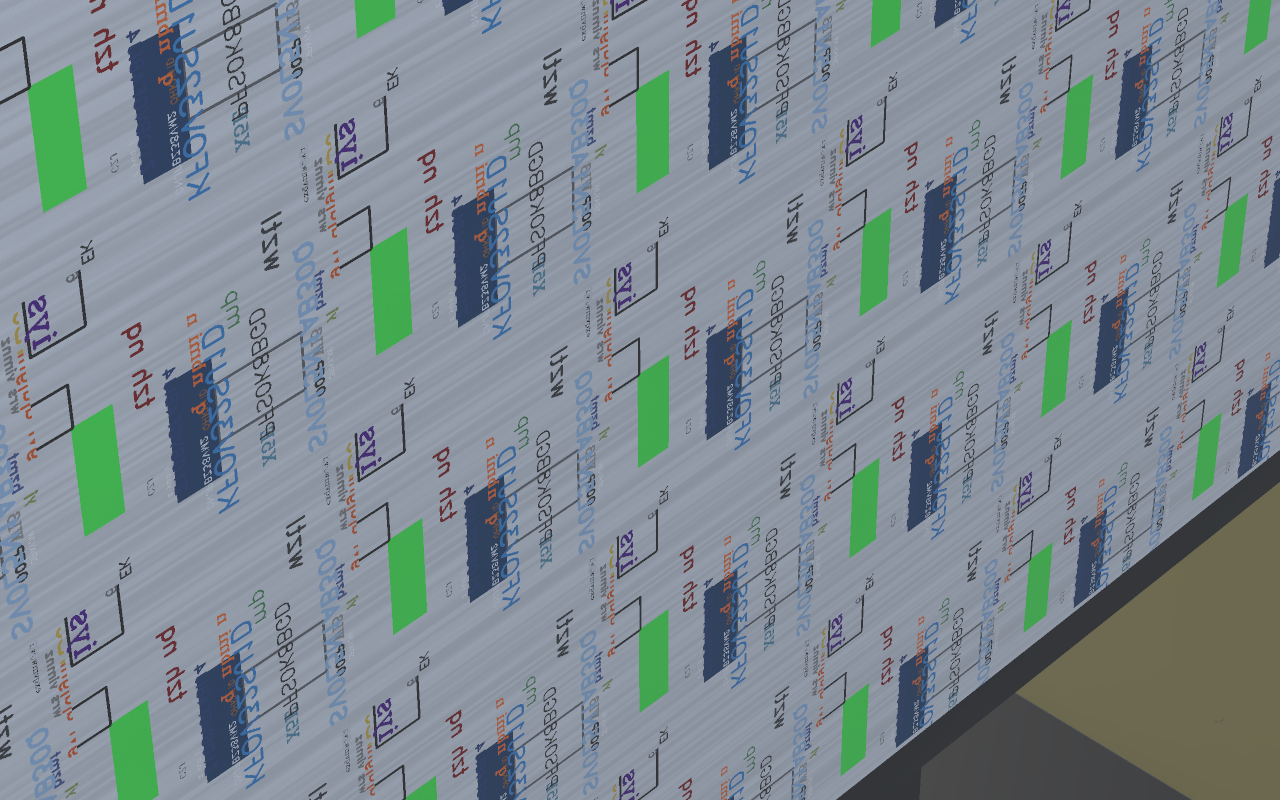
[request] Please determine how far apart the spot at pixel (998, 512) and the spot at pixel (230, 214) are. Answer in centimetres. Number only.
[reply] 24.8
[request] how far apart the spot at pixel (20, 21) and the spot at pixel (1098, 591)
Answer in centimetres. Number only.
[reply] 36.0
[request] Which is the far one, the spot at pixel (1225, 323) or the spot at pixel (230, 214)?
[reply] spot at pixel (1225, 323)
